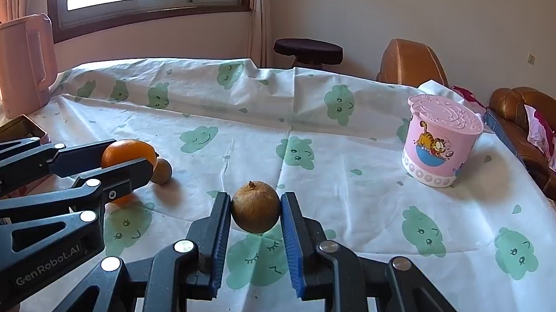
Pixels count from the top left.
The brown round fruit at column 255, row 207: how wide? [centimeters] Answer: 2.5 centimeters
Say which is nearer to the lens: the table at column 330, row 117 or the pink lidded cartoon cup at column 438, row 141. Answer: The pink lidded cartoon cup
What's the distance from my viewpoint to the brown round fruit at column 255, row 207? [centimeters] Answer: 11.0 centimeters
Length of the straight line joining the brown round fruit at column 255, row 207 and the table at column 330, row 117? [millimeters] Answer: 248 millimeters
